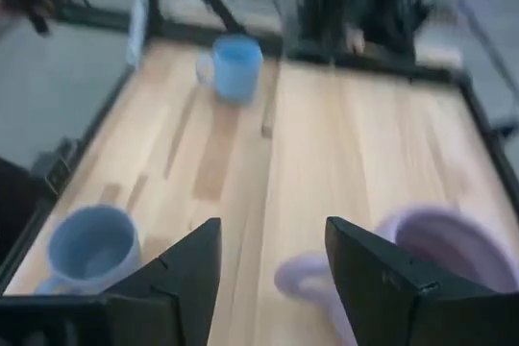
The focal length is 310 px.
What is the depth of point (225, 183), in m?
0.51
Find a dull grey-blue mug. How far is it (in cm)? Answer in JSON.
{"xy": [94, 248], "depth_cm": 39.6}
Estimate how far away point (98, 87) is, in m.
0.69
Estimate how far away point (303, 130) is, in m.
0.39
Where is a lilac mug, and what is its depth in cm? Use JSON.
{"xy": [432, 231], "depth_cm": 20.6}
